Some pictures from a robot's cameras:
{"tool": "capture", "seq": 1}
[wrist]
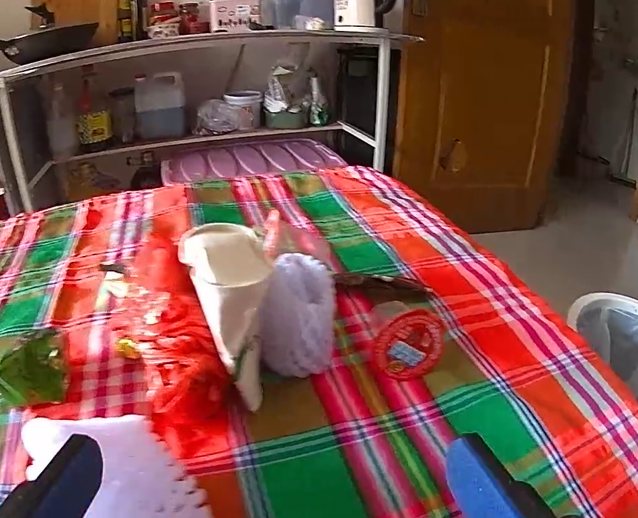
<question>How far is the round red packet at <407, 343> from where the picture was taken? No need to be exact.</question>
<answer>23 cm</answer>
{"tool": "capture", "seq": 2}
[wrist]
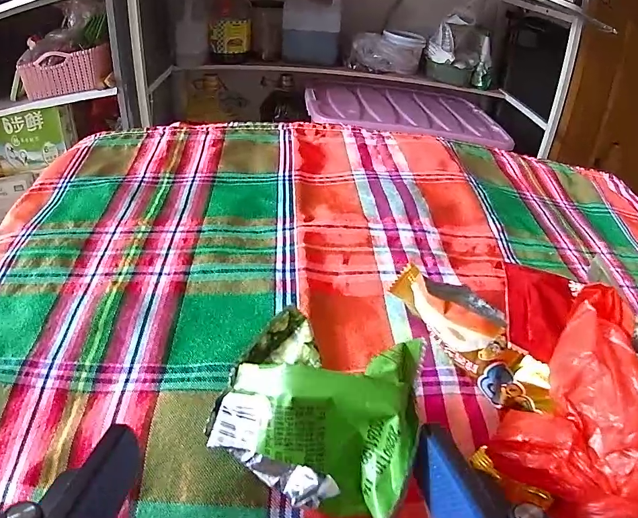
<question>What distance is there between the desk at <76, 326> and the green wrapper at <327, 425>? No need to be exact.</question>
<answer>13 cm</answer>
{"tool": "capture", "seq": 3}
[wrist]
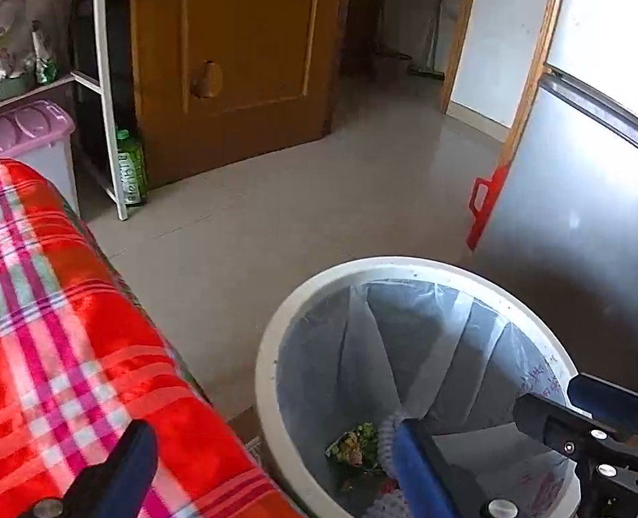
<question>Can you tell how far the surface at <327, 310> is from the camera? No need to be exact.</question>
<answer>31 cm</answer>
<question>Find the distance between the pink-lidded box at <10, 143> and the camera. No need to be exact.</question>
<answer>76 cm</answer>
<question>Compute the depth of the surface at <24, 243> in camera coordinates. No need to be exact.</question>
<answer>22 cm</answer>
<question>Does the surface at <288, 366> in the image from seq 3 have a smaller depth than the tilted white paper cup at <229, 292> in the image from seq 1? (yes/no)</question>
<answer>no</answer>
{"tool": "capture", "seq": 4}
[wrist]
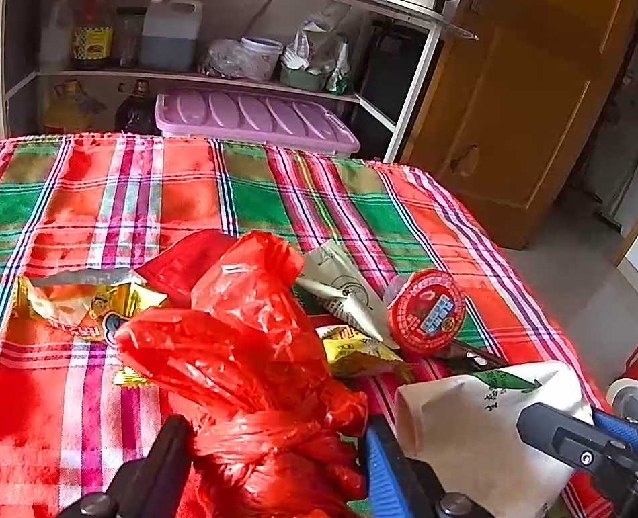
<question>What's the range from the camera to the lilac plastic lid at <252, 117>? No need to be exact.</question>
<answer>104 cm</answer>
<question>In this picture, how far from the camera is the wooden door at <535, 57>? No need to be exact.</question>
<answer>110 cm</answer>
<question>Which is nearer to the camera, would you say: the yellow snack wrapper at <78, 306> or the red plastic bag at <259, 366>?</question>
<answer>the red plastic bag</answer>
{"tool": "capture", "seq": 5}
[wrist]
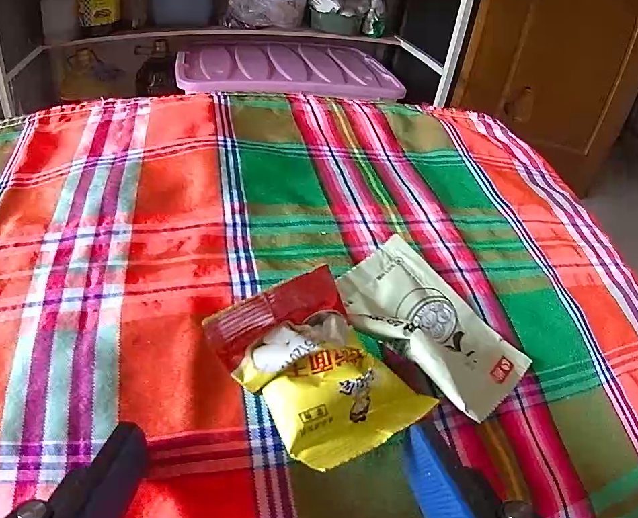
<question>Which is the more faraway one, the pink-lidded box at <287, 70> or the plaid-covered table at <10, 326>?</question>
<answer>the pink-lidded box</answer>
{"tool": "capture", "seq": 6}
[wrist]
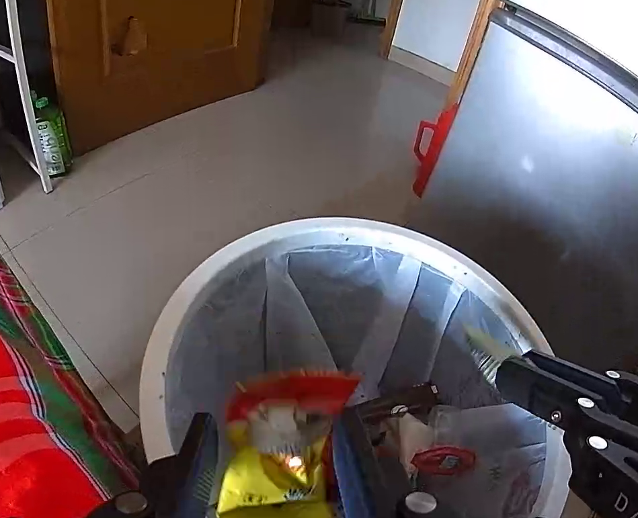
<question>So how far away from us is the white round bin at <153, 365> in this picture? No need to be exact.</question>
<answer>18 cm</answer>
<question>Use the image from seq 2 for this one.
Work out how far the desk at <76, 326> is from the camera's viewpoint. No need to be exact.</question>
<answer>16 cm</answer>
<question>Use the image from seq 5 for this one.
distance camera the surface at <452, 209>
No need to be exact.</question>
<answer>22 cm</answer>
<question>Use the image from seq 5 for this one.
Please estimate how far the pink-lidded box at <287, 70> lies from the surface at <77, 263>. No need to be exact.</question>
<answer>88 cm</answer>
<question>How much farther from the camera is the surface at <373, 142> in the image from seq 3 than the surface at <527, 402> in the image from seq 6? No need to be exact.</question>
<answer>161 cm</answer>
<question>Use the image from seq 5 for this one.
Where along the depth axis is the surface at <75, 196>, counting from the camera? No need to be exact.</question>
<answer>18 cm</answer>
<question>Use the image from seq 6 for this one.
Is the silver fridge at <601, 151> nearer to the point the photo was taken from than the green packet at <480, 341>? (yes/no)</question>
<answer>no</answer>
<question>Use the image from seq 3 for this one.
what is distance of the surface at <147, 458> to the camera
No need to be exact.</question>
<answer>9 cm</answer>
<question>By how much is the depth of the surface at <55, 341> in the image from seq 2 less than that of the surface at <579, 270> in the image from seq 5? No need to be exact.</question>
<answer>6 cm</answer>
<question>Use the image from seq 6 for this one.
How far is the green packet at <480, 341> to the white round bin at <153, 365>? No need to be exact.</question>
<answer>22 cm</answer>
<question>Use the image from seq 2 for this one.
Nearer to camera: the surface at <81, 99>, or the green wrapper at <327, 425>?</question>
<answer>the green wrapper at <327, 425></answer>
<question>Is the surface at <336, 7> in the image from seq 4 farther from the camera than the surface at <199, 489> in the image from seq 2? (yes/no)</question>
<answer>yes</answer>
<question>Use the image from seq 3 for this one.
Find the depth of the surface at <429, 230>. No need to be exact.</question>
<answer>129 cm</answer>
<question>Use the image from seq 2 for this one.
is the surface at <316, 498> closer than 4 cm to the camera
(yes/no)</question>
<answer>no</answer>
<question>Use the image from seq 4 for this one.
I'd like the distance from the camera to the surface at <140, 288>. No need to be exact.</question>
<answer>18 cm</answer>
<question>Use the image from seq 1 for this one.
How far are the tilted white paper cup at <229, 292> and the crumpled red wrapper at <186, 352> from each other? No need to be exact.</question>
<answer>4 cm</answer>
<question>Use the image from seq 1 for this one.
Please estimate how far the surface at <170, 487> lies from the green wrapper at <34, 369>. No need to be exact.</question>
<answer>13 cm</answer>
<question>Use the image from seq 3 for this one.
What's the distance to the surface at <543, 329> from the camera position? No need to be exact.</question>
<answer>30 cm</answer>
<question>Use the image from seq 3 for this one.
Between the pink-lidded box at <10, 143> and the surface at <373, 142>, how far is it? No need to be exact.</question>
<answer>141 cm</answer>
